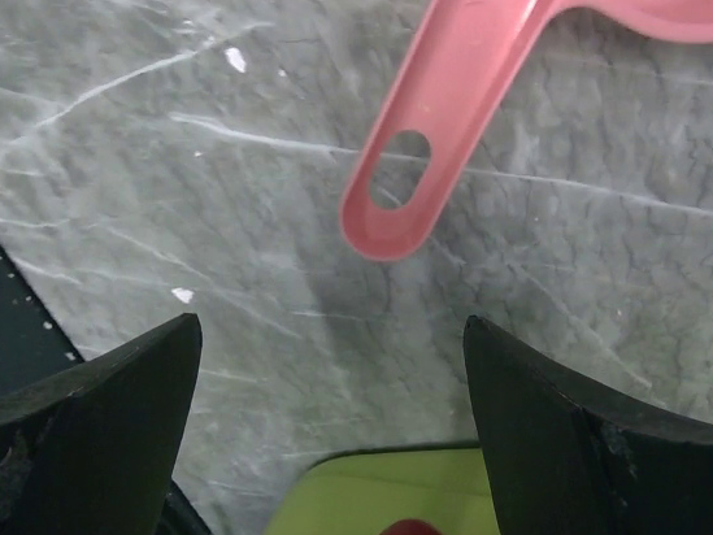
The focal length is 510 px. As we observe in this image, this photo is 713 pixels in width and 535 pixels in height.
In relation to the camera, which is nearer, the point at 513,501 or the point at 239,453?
the point at 513,501

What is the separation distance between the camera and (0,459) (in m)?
0.07

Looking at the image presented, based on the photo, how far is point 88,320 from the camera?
24.1 cm

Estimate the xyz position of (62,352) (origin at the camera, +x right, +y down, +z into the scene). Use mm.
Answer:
(-149, 43, 255)

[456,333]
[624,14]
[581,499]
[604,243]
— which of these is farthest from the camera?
[456,333]

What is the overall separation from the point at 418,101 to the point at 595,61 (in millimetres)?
61

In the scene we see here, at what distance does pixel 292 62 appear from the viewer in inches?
6.42

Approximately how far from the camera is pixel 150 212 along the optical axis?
0.20 metres

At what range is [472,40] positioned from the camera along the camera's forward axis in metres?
0.13

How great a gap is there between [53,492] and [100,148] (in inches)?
5.70

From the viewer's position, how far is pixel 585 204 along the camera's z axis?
18.0cm

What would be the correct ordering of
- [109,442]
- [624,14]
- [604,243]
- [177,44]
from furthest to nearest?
[604,243]
[177,44]
[624,14]
[109,442]

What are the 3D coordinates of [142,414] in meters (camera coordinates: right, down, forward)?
(-0.046, 0.032, 0.109)

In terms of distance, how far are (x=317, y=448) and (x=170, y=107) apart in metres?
0.19

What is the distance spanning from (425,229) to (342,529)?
0.16m

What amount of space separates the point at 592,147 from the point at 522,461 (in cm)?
11.3

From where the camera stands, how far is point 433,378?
0.24 metres

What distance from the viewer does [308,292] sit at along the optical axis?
21.6 cm

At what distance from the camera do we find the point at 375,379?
0.792ft

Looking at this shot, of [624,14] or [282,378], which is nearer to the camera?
[624,14]

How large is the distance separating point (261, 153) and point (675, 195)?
14.4cm

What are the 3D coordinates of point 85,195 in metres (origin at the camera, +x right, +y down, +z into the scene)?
(-0.108, -0.029, 0.200)

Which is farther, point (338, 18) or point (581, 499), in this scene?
point (338, 18)
